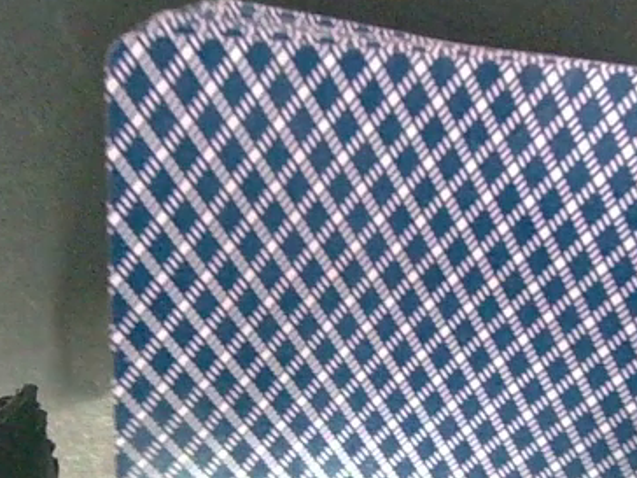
Operator: Find the depth of the point at (130, 46).
Robot: 7.3 centimeters
Operator: From this vantage point, how far off is the point at (11, 358)?
Robot: 10.5 centimeters
Operator: does the point at (389, 296) exceed 20 centimeters in distance from the camera
Write 1 for yes and 0 for no.
Robot: 0
